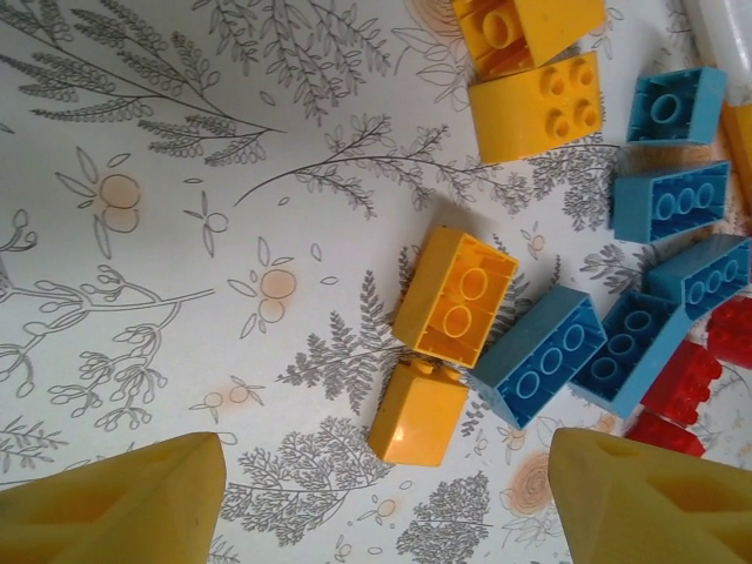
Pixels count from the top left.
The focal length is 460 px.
In a mirror-image copy of this picture, where would the blue brick located at (541,355) be relative to the small orange brick located at (420,414): left or right? -> Left
Relative to the gripper, which way, left or right in the camera view, is the blue brick located at (541,355)'s sideways misalignment? -> Right
